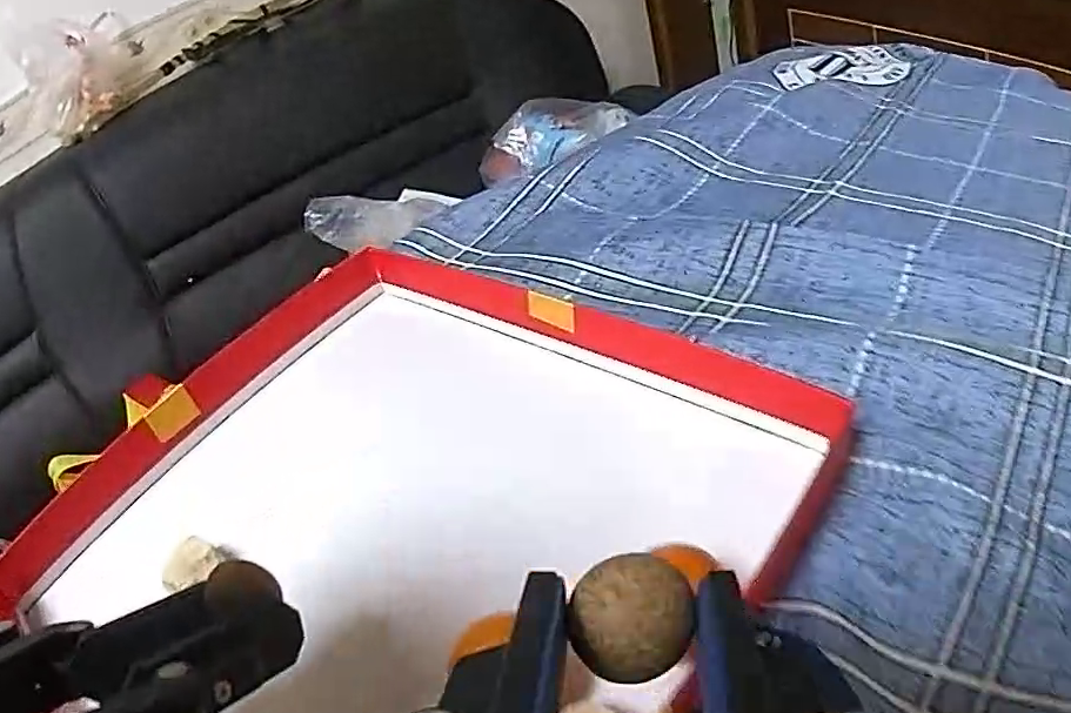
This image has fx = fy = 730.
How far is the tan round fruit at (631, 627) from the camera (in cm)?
11.8
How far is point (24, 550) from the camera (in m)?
0.23
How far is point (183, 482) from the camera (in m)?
0.28
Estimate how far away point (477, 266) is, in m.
0.38
